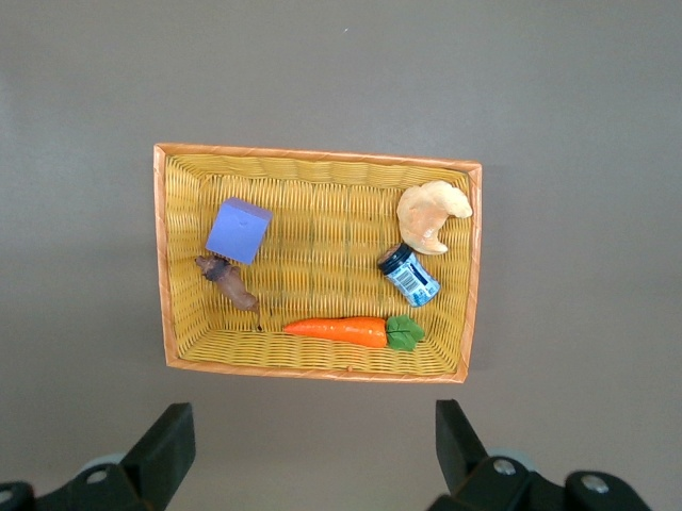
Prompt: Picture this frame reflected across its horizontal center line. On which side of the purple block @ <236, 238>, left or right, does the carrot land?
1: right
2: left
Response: 1

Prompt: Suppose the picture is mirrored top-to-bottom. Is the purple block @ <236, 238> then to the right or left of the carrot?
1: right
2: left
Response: 2

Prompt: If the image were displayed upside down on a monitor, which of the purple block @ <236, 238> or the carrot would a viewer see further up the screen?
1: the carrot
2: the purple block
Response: 1

